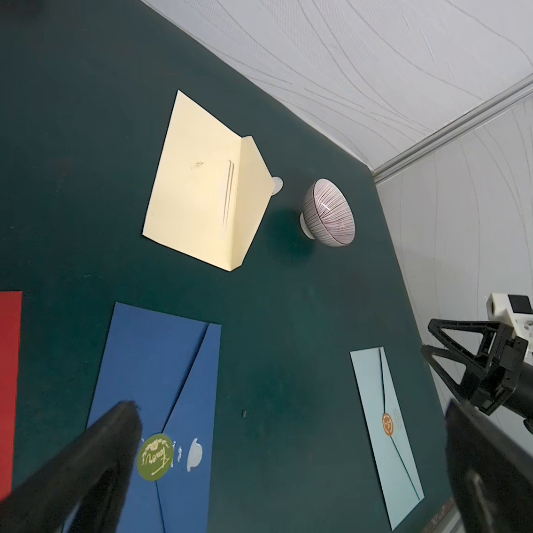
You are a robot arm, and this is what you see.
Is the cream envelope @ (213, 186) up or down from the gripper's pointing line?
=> Down
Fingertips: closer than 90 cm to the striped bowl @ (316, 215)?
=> Yes
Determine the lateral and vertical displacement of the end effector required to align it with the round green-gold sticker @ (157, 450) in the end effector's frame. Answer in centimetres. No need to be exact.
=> Left 11 cm, then down 17 cm
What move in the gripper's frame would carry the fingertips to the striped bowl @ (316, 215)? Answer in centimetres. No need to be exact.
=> Right 3 cm, then down 9 cm, then forward 38 cm
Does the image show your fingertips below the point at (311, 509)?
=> No
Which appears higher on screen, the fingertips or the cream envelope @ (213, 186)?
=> The cream envelope @ (213, 186)
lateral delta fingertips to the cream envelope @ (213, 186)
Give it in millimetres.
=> Left 106 mm
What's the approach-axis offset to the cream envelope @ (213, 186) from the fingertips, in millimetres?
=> About 338 mm
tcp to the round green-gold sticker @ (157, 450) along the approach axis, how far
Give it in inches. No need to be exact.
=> About 4 in
